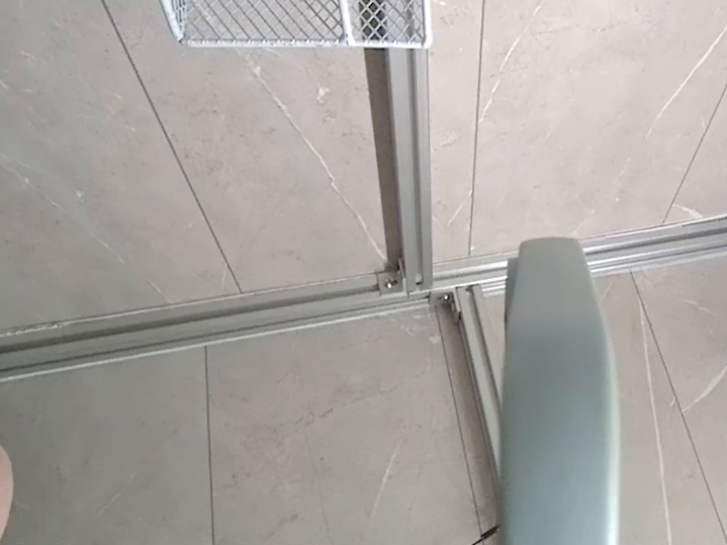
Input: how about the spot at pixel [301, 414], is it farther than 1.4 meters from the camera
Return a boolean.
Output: False
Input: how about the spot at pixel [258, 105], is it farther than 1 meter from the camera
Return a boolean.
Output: False
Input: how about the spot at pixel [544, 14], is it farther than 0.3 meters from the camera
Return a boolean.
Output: True
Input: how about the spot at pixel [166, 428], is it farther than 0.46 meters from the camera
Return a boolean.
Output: True
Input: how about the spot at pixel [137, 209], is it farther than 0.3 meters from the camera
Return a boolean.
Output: True
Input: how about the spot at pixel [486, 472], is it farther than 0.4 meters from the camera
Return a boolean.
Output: True
